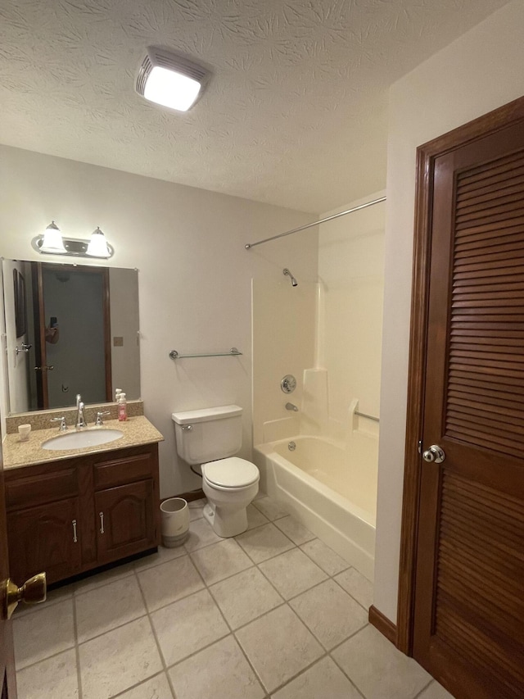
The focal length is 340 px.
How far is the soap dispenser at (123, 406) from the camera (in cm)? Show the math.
Endpoints: (121, 392), (122, 421)
Real size ≈ 19.7 cm
Size in pixels = √((122 − 121)² + (421 − 392)²) = 29 px
Distance from the camera = focal length × real size / size in pixels = 340 × 19.7 / 29 = 231.0 cm
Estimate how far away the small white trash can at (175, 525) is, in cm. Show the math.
Endpoints: (174, 497), (176, 547)
Real size ≈ 31.7 cm
Size in pixels = √((176 − 174)² + (547 − 497)²) = 50 px
Distance from the camera = focal length × real size / size in pixels = 340 × 31.7 / 50 = 215.6 cm
